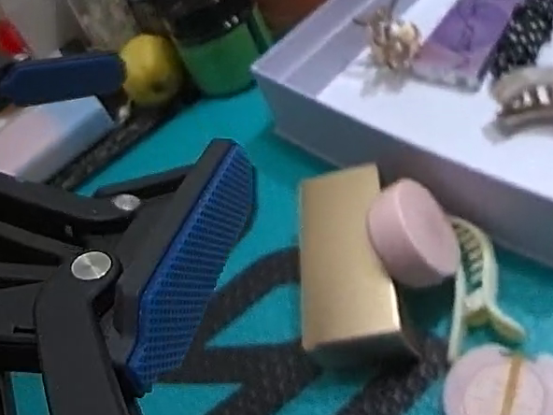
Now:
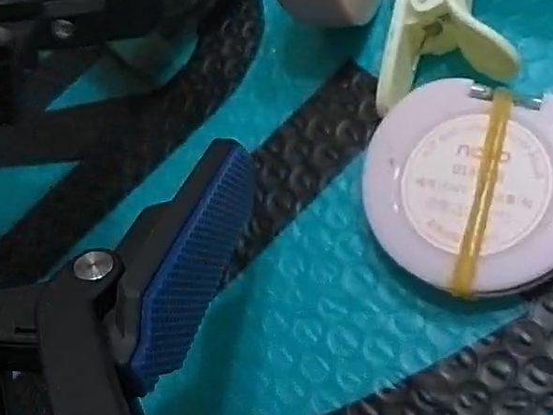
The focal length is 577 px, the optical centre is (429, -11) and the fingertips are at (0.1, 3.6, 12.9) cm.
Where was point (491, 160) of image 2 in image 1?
[511, 388]
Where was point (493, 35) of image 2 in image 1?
[511, 322]
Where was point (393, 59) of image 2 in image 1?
[457, 334]
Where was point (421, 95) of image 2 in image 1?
[473, 354]
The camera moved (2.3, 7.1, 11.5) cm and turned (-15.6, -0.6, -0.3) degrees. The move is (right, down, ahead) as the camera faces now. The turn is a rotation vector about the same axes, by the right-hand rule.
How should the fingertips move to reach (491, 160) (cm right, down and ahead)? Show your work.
In image 1: (511, 388)
Lens distortion: too large to triangulate
Depth by eye ≈ 12.3 cm
Right of the camera ≈ 1.4 cm
Down from the camera ≈ 3.8 cm
Offset = (right, down, depth) − fingertips = (1.4, 3.8, 12.3) − (0.1, 3.6, 12.9) = (1.3, 0.2, -0.6) cm
If I closed now, would that point be between the fingertips? yes
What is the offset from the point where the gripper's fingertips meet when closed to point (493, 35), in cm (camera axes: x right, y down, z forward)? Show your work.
In image 1: (511, 322)
Lens distortion: too large to triangulate
Depth by eye ≈ 13.8 cm
Right of the camera = (x − centre x) × depth / focal length = (493 − 429) × 13.8 / 577 = 1.5 cm
Down from the camera = (y − centre y) × depth / focal length = (35 − (-11)) × 13.8 / 577 = 1.1 cm
Offset = (right, down, depth) − fingertips = (1.5, 1.1, 13.8) − (0.1, 3.6, 12.9) = (1.4, -2.5, 0.9) cm
If I closed now, would that point be between the fingertips? no
